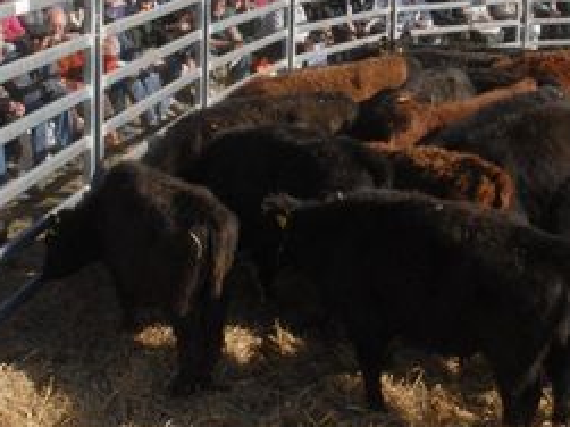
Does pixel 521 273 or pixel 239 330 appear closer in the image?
pixel 521 273

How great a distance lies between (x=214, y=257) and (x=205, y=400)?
2.15ft

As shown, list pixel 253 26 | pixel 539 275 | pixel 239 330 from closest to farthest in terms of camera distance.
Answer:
1. pixel 539 275
2. pixel 239 330
3. pixel 253 26

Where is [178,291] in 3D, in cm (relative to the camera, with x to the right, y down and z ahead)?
(-49, 36, 595)

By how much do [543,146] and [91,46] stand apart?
2.86m

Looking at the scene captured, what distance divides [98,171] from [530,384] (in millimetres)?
2976

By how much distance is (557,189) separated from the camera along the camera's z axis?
22.4 ft

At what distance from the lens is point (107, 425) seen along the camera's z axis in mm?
5656

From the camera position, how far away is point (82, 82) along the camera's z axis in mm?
7986

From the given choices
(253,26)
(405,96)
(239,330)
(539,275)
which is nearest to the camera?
(539,275)

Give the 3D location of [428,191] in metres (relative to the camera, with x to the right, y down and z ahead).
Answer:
(0.79, -0.12, 6.98)

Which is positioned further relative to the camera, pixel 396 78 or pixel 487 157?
pixel 396 78

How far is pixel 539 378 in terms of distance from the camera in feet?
18.4

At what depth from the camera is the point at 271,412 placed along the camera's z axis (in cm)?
578

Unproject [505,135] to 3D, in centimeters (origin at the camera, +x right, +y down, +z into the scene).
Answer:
(138, -49, 785)

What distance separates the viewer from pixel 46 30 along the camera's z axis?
820 cm

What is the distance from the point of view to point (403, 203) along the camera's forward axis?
19.9 feet

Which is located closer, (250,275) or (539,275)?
(539,275)

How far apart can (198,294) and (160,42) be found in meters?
4.35

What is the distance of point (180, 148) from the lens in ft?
25.9

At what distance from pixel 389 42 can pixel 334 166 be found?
557 cm

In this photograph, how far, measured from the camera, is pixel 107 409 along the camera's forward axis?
5.80 meters

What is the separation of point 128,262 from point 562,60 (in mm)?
5486
